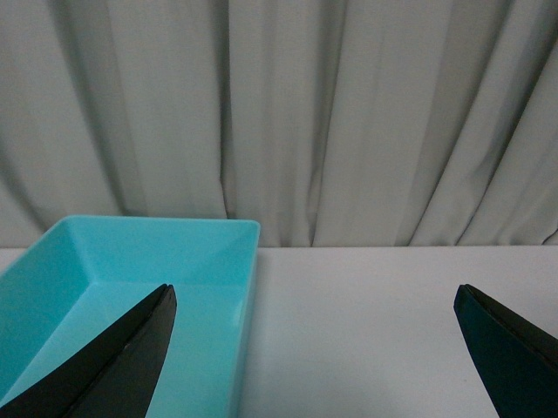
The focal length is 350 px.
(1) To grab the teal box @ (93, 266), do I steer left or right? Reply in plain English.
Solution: Going by the photo, left.
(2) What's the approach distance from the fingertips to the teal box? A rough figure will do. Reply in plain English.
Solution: 29 centimeters.
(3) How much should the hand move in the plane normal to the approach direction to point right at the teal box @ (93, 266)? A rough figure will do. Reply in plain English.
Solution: Go 26 centimeters to the left and 22 centimeters down.
